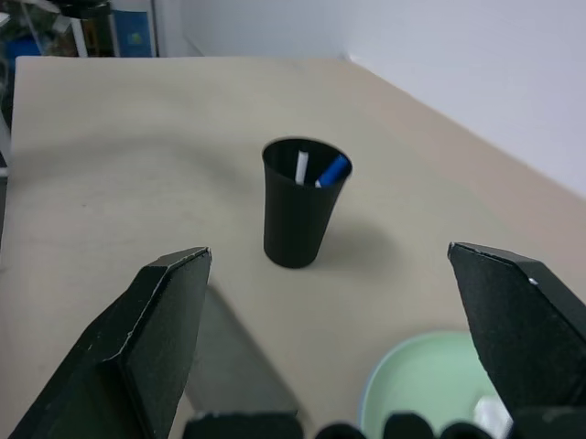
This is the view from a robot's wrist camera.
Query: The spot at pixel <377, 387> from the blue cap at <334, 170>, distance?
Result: approximately 17.7 centimeters
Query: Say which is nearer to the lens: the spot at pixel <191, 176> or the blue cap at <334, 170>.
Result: the blue cap at <334, 170>
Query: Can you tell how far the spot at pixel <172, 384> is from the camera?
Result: approximately 7.5 centimeters
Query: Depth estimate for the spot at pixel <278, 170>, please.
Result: approximately 32.6 centimeters
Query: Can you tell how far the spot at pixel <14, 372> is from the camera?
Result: approximately 25.8 centimeters
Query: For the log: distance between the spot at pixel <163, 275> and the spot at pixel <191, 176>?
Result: approximately 38.7 centimeters
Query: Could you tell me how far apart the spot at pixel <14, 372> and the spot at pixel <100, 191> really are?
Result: approximately 20.9 centimeters
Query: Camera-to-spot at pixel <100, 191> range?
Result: approximately 40.8 centimeters
